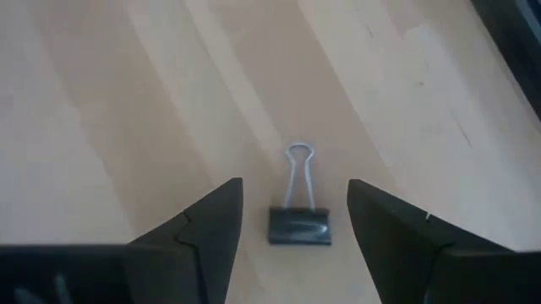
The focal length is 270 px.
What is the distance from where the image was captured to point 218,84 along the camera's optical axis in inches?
6.55

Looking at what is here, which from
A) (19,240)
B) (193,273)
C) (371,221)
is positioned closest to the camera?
(193,273)

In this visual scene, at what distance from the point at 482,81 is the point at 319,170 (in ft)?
0.402

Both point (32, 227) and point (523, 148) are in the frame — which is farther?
point (523, 148)

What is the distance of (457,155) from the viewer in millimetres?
168

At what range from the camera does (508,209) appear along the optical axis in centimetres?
16.5

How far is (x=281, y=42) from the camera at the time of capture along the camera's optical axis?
0.563 feet

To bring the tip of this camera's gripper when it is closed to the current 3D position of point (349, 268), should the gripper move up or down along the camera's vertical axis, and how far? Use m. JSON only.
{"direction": "down", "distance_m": 0.049}

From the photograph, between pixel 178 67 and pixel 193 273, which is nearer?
pixel 193 273

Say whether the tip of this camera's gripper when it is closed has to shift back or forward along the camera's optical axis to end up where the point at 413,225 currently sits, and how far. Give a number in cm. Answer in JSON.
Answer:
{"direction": "back", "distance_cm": 4.0}

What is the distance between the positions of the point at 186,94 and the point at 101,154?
6.0 cm

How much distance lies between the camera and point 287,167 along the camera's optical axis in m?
0.162

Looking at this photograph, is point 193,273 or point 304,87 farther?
point 304,87

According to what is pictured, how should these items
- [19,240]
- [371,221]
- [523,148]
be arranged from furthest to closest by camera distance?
[523,148], [19,240], [371,221]

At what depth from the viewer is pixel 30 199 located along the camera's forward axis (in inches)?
5.98

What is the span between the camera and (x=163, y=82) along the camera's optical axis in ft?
0.540

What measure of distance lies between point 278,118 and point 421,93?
3.64 inches

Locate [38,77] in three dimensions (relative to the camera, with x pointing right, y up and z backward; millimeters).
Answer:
(-138, 44, -161)

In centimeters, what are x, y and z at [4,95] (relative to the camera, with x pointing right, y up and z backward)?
(-15.5, 3.2, -15.8)

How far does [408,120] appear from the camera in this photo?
169 mm

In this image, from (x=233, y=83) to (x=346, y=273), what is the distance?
0.130 m

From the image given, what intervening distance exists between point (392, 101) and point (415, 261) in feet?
0.415

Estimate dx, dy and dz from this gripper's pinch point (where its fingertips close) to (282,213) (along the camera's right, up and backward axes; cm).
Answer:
(-0.4, -1.5, -4.1)

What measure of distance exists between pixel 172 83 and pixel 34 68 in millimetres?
82

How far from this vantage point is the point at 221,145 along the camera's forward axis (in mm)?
162

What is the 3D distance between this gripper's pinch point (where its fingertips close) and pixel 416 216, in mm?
45

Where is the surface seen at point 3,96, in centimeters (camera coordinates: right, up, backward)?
(-15.6, 3.2, -15.8)
